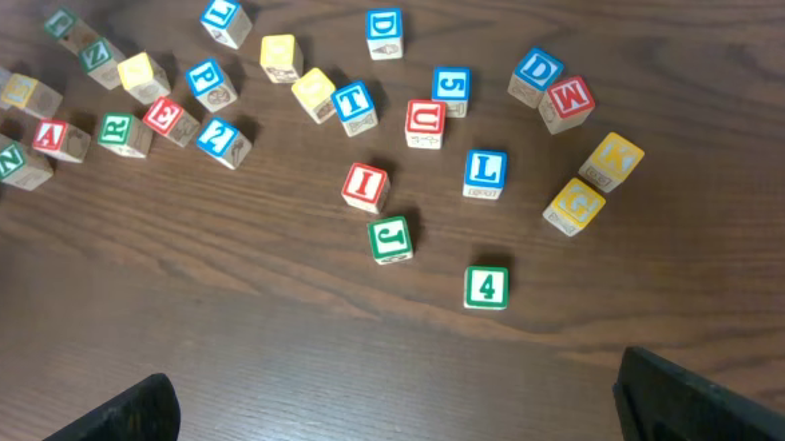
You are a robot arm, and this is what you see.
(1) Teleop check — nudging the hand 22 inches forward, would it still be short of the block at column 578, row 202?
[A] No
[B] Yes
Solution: A
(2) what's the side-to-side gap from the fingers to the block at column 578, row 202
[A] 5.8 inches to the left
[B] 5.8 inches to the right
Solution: B
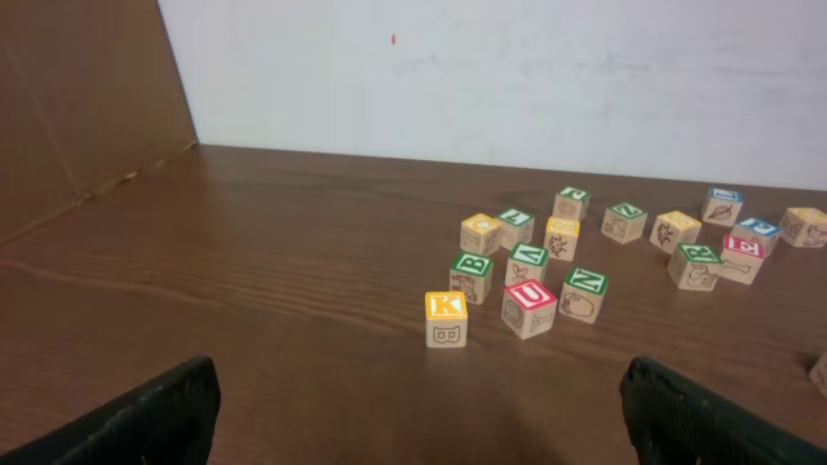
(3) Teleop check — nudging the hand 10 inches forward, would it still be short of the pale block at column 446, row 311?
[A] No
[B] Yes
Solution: A
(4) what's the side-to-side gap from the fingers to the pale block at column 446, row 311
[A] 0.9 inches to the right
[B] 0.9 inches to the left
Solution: A
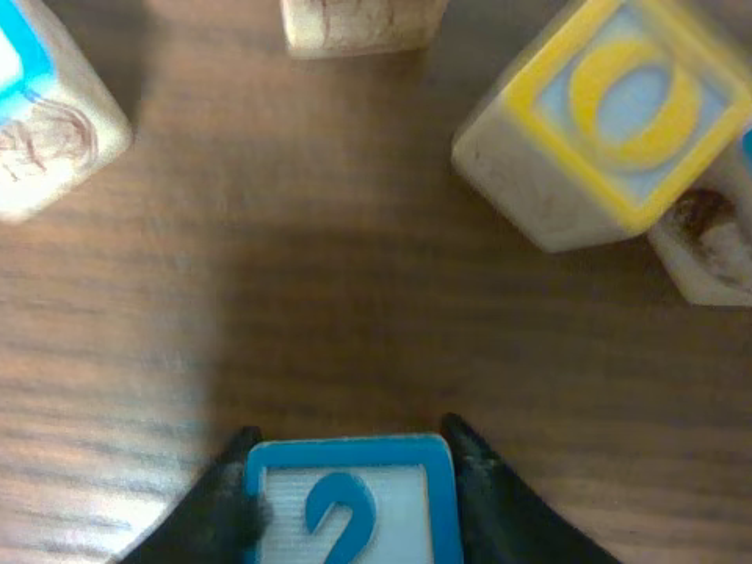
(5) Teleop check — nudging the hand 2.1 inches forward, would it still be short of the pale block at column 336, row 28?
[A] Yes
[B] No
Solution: B
